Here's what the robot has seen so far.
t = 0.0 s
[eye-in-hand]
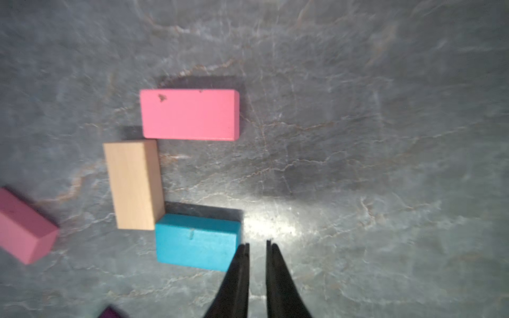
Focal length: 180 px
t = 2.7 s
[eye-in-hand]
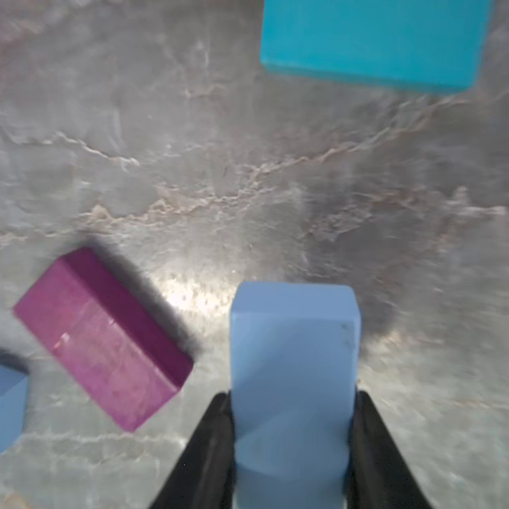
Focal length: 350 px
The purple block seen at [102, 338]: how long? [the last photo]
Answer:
That's around 5.8cm.
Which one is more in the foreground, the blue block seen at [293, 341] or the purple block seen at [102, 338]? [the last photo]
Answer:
The blue block is the nearer one.
